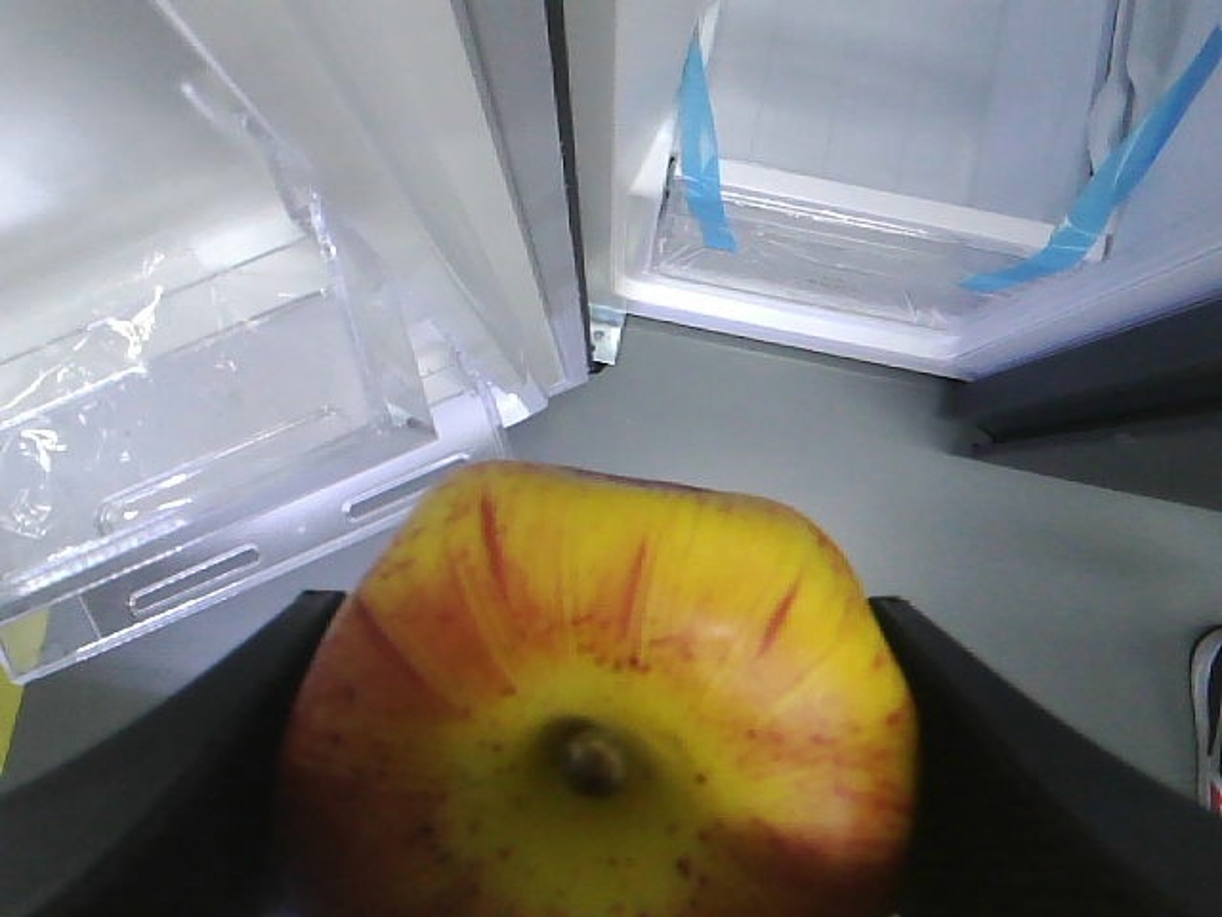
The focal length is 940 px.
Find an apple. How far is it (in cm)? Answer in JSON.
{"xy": [600, 696], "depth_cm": 9.2}
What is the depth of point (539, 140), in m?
0.313
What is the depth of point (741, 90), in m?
0.881
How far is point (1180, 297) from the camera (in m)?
0.563
